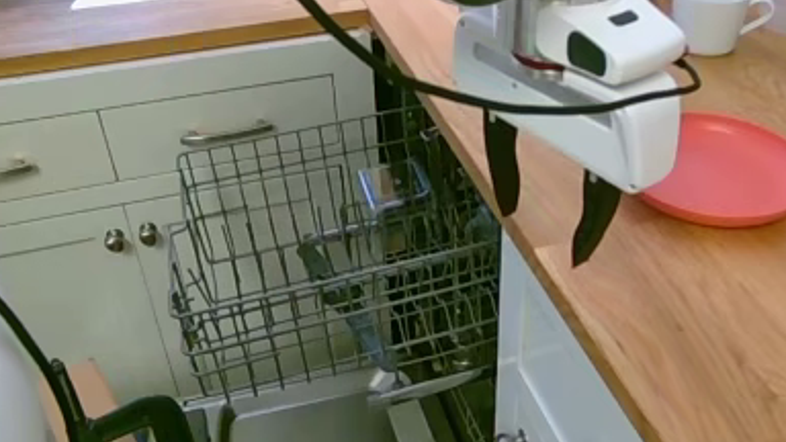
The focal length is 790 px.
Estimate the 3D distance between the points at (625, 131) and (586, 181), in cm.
7.5
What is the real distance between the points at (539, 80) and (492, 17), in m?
0.062
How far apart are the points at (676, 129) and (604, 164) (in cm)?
5.2
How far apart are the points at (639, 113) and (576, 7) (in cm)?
7.8
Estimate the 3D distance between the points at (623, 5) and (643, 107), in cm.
7.0
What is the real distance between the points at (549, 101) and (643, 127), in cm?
8.4
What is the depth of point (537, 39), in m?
0.511
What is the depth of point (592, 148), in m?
0.538
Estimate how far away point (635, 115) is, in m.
0.489
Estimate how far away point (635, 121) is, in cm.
49.1
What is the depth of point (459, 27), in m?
0.613
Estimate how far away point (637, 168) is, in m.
0.509
